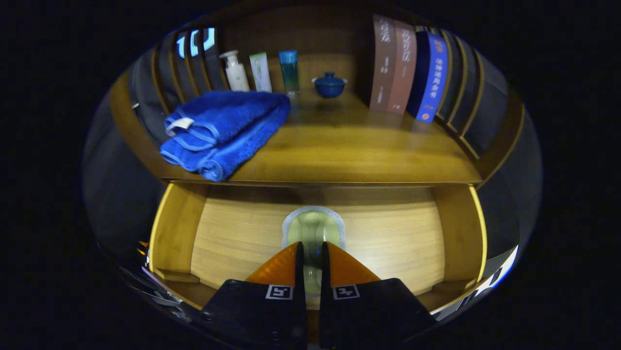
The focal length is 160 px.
- the blue lidded bowl near x=329, y=84 ↔ the folded blue towel near x=225, y=131 distance: 9 in
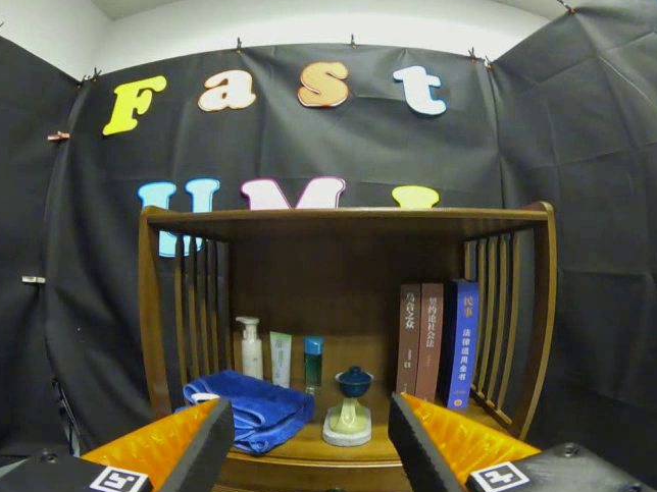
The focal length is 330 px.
- the drawer near x=318, y=479 ↔ the blue towel near x=252, y=407 distance: 6 in
